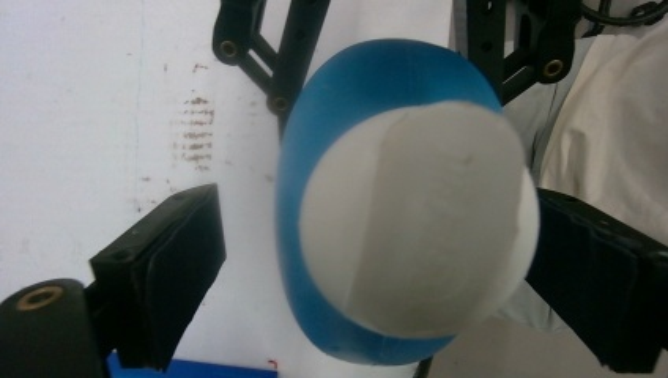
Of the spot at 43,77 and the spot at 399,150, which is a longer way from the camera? spot at 43,77
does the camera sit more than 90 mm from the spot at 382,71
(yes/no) No.
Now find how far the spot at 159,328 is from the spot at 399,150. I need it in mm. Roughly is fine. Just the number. 59
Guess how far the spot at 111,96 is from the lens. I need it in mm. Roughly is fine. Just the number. 341
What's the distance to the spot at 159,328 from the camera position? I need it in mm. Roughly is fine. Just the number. 69
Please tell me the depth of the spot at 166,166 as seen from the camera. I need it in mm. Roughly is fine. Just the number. 342
